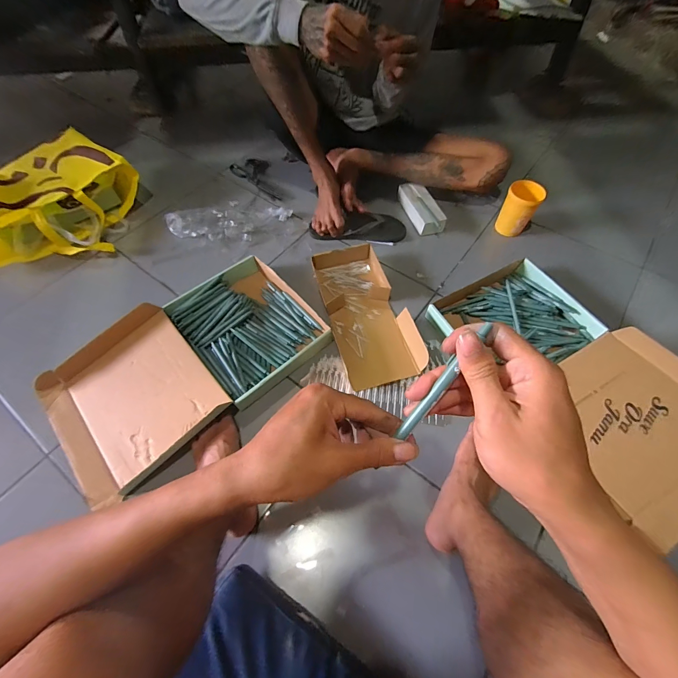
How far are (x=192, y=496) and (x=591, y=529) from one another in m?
0.246

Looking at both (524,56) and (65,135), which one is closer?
(65,135)

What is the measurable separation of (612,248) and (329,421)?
1.101m

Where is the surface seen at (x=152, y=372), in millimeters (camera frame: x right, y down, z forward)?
(-388, 69, 694)

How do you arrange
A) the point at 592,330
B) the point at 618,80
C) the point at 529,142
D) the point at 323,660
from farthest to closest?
1. the point at 618,80
2. the point at 529,142
3. the point at 592,330
4. the point at 323,660

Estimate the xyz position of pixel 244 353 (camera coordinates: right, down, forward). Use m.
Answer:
(-0.210, 0.033, 0.739)

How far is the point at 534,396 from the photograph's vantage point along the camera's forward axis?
210 millimetres

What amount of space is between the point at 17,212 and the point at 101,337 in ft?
1.600

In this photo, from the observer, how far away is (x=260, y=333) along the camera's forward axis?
0.768 meters

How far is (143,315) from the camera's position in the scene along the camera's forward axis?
735mm

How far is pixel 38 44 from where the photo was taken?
1.173m

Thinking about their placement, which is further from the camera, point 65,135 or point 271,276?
point 65,135

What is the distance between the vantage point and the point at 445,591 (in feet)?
1.747

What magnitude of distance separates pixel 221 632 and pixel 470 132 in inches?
63.67

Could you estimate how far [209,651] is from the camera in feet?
1.487

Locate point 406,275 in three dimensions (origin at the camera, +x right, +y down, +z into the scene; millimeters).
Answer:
(175, -165, 865)

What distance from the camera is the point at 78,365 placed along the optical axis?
700 millimetres

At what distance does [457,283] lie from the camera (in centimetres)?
84.5

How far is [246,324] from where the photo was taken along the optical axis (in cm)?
77.7

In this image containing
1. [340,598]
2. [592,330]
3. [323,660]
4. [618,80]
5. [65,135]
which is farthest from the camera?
[618,80]

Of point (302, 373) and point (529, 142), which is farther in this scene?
point (529, 142)

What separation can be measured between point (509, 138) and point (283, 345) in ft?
3.711

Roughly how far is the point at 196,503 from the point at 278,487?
0.053m
